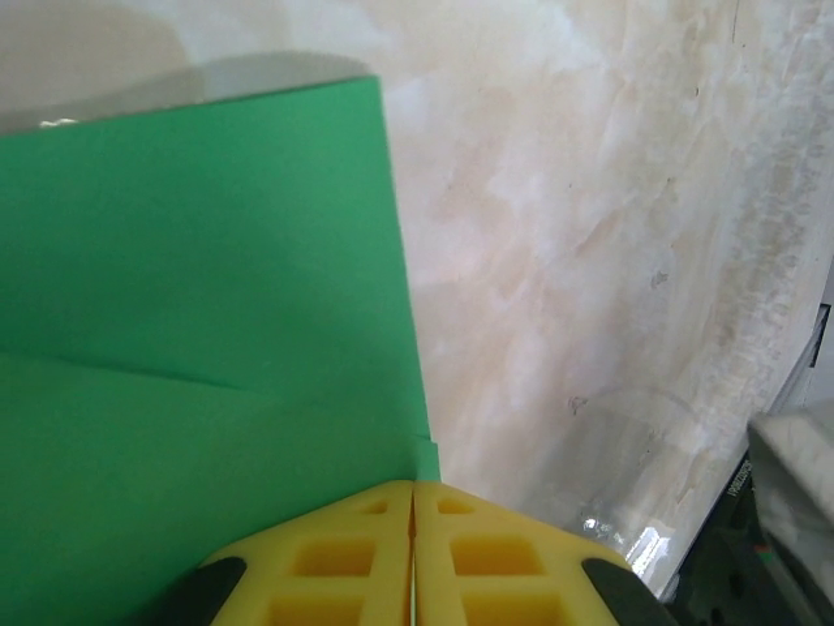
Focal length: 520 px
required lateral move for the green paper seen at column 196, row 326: left
